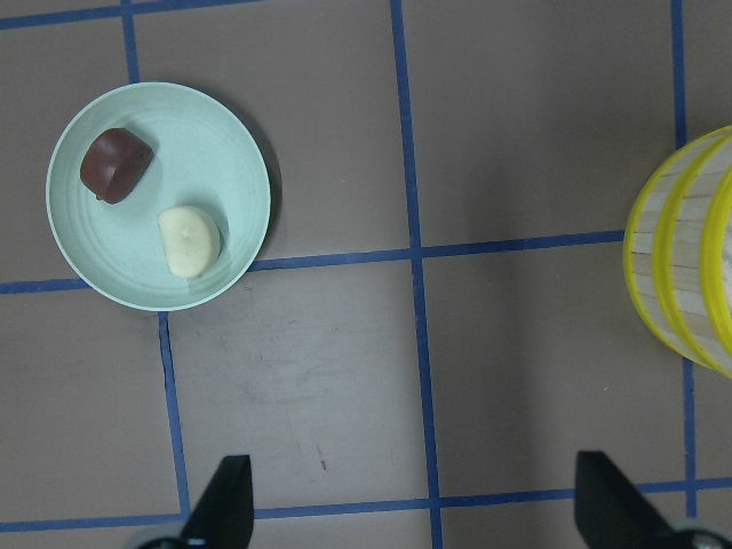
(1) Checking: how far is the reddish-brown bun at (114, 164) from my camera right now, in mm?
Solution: 447 millimeters
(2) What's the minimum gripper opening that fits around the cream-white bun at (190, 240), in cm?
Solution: 4.7 centimeters
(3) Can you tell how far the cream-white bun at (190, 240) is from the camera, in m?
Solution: 0.450 meters
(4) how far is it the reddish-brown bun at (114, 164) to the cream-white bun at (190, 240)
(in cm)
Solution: 9.0 centimeters
